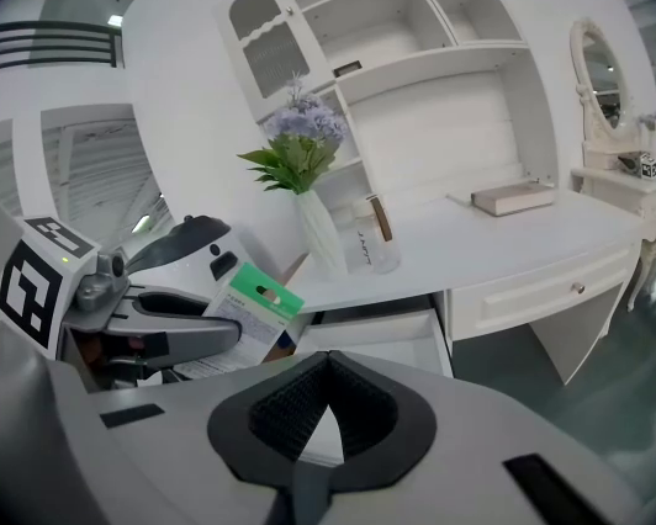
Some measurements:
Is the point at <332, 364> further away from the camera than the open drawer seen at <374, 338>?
No.
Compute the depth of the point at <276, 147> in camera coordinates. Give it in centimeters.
I'd say 29.1 cm.
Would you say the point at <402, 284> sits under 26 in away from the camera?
Yes.
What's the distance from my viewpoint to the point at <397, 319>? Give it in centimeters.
The point at <397, 319> sits about 40.8 cm away.
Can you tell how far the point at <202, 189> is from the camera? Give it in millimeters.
Estimated at 973 mm.
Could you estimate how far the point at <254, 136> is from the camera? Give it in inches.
30.0 in.
